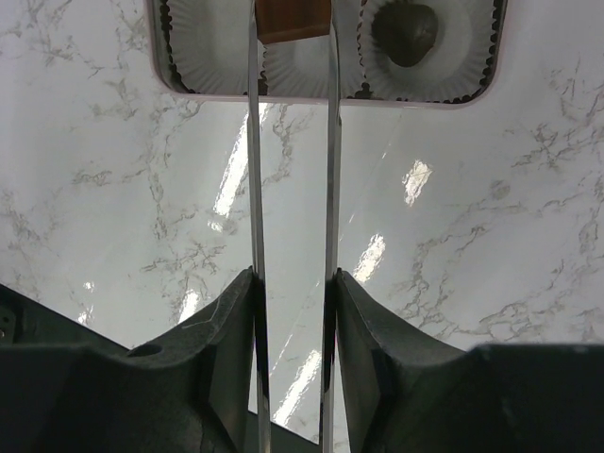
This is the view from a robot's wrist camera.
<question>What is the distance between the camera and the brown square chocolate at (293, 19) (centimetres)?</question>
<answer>Estimated at 15.3 cm.</answer>
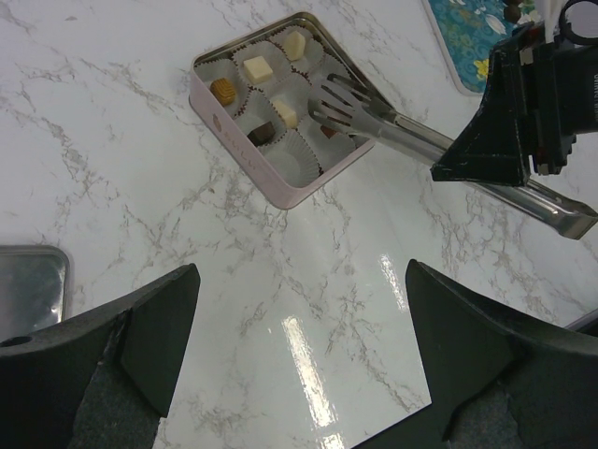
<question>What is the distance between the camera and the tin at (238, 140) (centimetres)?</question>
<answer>Estimated at 37.8 cm.</answer>
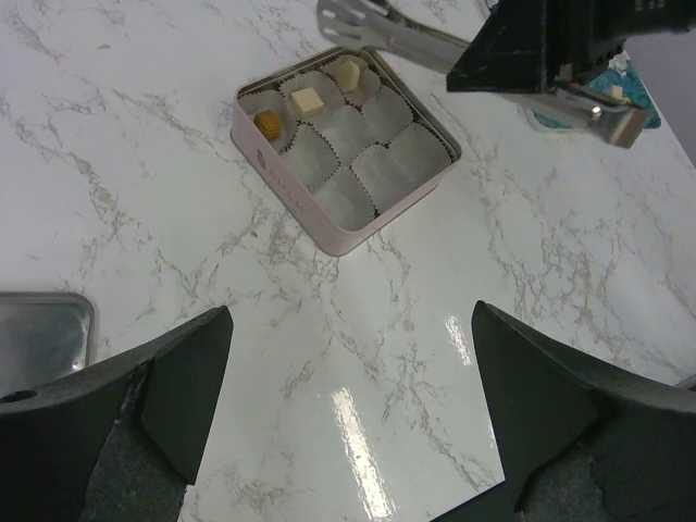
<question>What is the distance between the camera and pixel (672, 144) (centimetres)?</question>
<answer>Estimated at 68.7 cm.</answer>
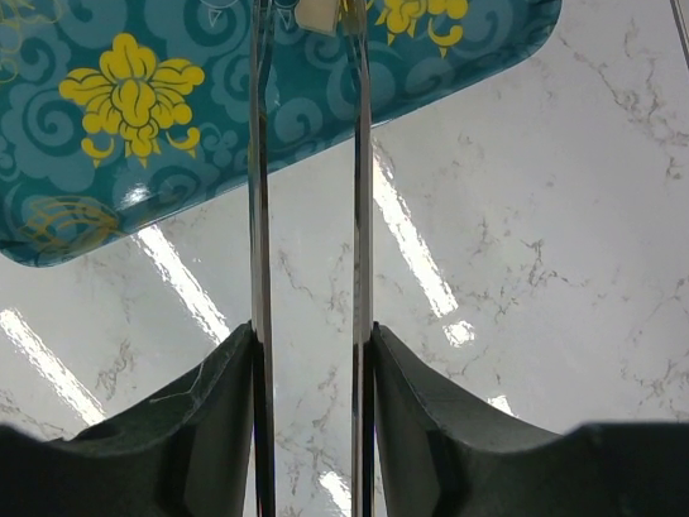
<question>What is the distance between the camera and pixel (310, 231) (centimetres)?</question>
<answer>Estimated at 23.9 cm.</answer>
